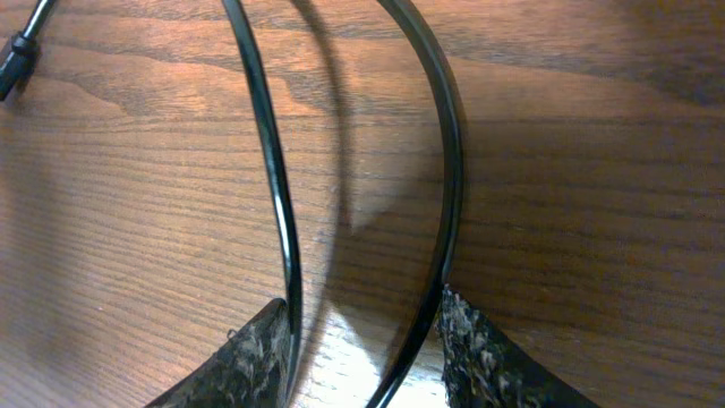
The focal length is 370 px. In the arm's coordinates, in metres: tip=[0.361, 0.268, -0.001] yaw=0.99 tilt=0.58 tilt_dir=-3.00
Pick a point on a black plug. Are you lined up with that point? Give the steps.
Black plug: at (20, 50)
Going straight down, the gripper lands at: (373, 324)
Offset right in the picture ~ -0.164 m
Offset up in the picture ~ 0.100 m
Picture right, in the arm's axes = (cos(yaw), sin(yaw)) = (cos(0.99), sin(0.99)) = (0.549, 0.836)
Picture up, in the arm's axes = (-sin(yaw), cos(yaw)) = (-0.836, 0.549)
Move = offset right * picture right + offset up * picture up = -0.164 * (0.549, 0.836) + 0.100 * (-0.836, 0.549) = (-0.174, -0.082) m
New position = tip + move = (0.361, 0.268) + (-0.174, -0.082) = (0.187, 0.186) m
Length of the move = sqrt((-0.174)**2 + (-0.082)**2) = 0.192 m
Lined up (within 0.02 m)? 0.192 >= 0.02, so no
